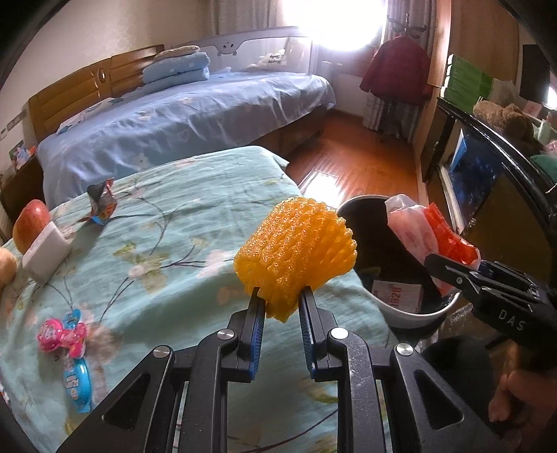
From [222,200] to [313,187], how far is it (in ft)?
2.935

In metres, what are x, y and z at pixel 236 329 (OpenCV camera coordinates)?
(-0.019, 0.037, 0.081)

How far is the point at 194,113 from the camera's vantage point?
1.632 feet

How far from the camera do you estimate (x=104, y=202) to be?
0.689 ft

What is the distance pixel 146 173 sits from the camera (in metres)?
0.289

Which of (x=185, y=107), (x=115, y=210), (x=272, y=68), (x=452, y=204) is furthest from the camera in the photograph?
(x=272, y=68)

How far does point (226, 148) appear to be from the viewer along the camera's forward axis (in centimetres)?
64.9

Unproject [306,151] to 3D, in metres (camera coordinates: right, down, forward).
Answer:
(0.167, -0.598, 1.375)

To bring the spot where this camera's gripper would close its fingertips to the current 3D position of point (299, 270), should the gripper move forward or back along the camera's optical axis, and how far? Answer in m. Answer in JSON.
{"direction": "back", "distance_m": 0.026}

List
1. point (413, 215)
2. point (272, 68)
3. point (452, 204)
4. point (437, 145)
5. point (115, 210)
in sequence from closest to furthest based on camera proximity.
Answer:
point (413, 215) < point (115, 210) < point (452, 204) < point (437, 145) < point (272, 68)

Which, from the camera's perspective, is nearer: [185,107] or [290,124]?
[185,107]

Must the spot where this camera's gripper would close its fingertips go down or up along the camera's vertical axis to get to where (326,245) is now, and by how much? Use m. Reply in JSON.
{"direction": "up", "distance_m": 0.031}

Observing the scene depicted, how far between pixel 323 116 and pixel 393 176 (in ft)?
2.309

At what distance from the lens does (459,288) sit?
114mm

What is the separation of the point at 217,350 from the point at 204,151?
61.1 cm

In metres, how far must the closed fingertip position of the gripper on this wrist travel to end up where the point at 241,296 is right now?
0.050

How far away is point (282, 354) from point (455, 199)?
83.1 centimetres

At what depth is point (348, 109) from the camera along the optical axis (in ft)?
6.591

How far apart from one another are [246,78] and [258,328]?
1497 millimetres

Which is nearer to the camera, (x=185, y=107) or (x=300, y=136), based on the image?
(x=185, y=107)

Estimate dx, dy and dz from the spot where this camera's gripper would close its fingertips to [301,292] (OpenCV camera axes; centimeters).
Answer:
(1.0, -0.8, -2.7)

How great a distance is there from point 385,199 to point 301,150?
3.962 feet

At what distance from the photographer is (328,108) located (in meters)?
1.422

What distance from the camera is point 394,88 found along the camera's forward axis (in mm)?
1344

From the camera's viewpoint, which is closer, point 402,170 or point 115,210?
point 115,210

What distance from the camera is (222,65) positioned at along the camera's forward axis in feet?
5.074

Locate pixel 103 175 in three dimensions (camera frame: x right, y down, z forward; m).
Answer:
(-0.377, -0.135, 0.319)
